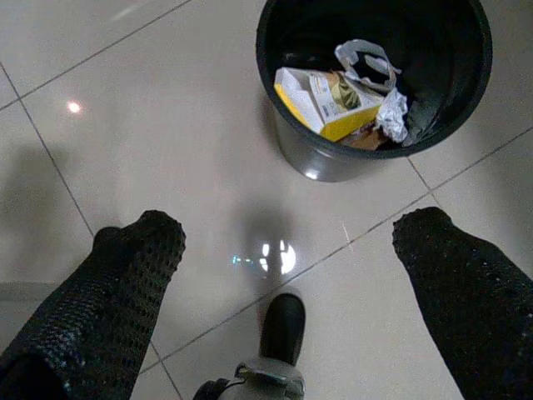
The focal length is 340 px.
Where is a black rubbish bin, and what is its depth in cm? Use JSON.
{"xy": [437, 41], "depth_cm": 43.9}
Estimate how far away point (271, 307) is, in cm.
58.1
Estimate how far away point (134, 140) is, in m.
0.633
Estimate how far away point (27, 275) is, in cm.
60.1
